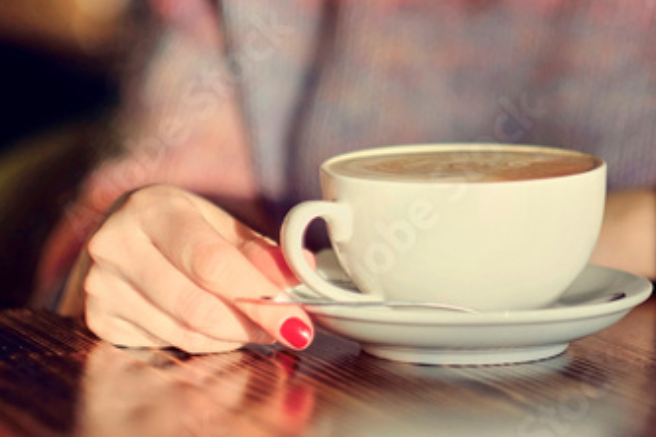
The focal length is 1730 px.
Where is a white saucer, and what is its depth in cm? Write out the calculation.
Pixel: (489, 325)
Endpoints: (320, 325), (651, 290)
Size in the image = √((651 − 320)² + (325 − 290)²) = 333 px
Actual size ≈ 13.9 cm
Distance = focal length × actual size ÷ size in the image = 1730 × 13.9 ÷ 333 = 72.2 cm
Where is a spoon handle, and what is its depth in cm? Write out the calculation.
Pixel: (351, 304)
Endpoints: (237, 300), (477, 312)
Size in the image = √((477 − 237)² + (312 − 300)²) = 240 px
Actual size ≈ 10.3 cm
Distance = focal length × actual size ÷ size in the image = 1730 × 10.3 ÷ 240 = 74.2 cm
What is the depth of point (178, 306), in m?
0.764
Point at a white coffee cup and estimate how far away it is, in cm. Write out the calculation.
Pixel: (454, 223)
Endpoints: (280, 235), (599, 219)
Size in the image = √((599 − 280)² + (235 − 219)²) = 319 px
Actual size ≈ 13.4 cm
Distance = focal length × actual size ÷ size in the image = 1730 × 13.4 ÷ 319 = 72.7 cm
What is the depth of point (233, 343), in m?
0.766
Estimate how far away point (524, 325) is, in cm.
71.4
